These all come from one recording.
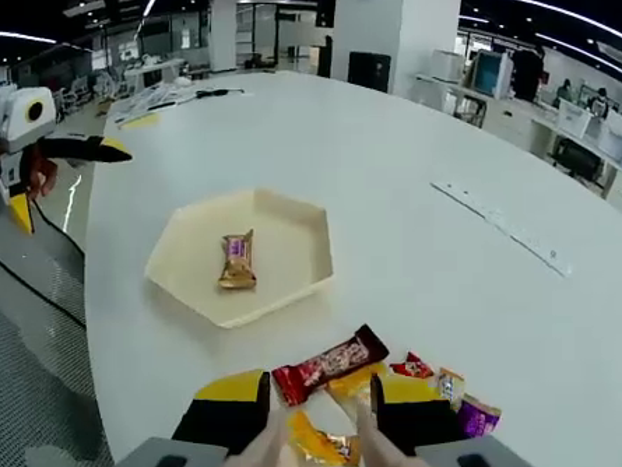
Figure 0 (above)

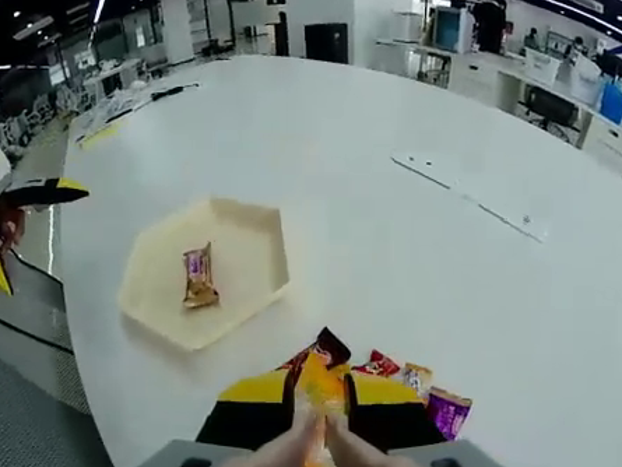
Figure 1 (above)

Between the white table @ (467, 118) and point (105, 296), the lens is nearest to point (105, 296).
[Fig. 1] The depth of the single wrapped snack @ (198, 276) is 30 centimetres.
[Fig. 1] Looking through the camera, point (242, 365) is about 25 centimetres away.
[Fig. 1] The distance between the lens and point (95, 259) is 36 centimetres.
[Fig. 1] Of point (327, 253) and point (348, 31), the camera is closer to point (327, 253).
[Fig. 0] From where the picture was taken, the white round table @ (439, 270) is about 33 centimetres away.
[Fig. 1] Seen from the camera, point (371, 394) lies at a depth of 9 centimetres.
